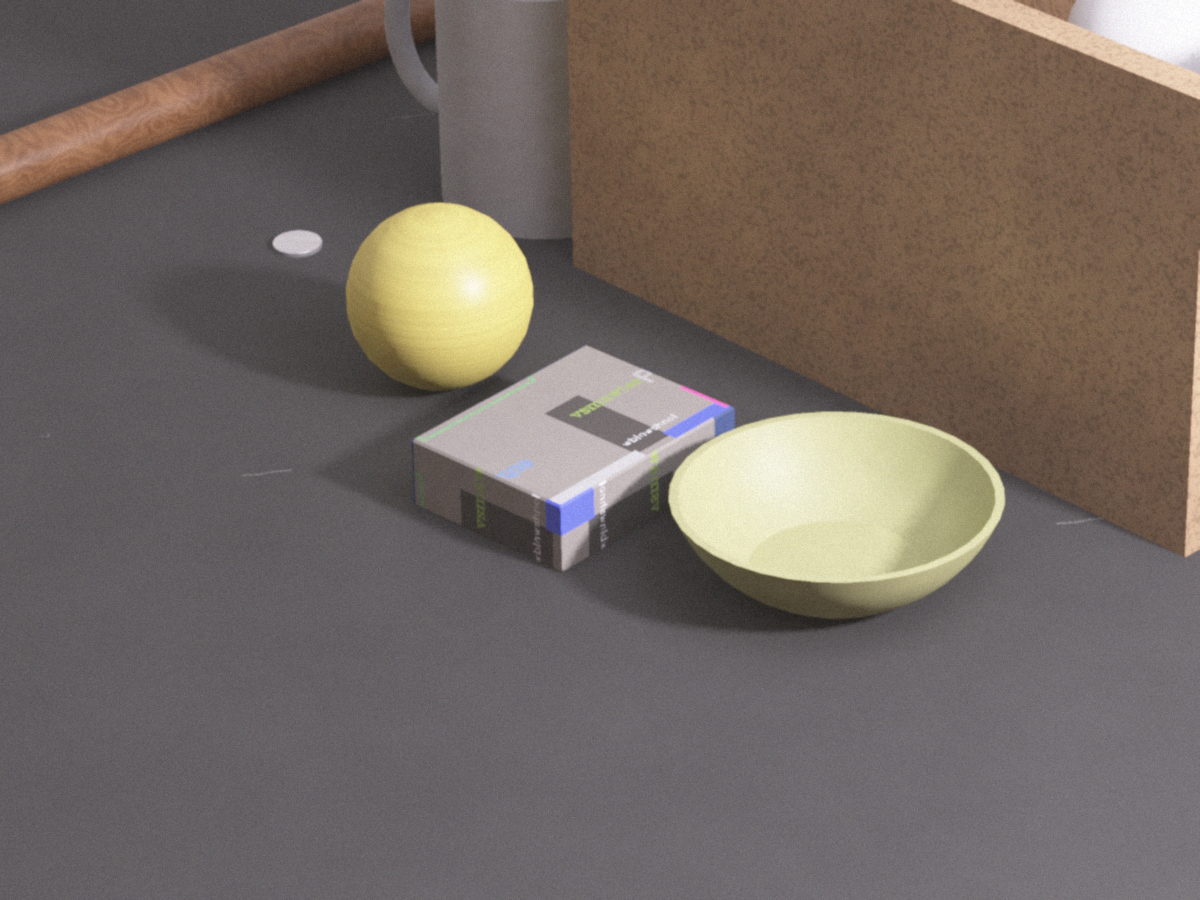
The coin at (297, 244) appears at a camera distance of 6 feet.
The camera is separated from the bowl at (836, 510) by 5 feet.
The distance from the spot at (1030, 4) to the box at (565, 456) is 1 foot.
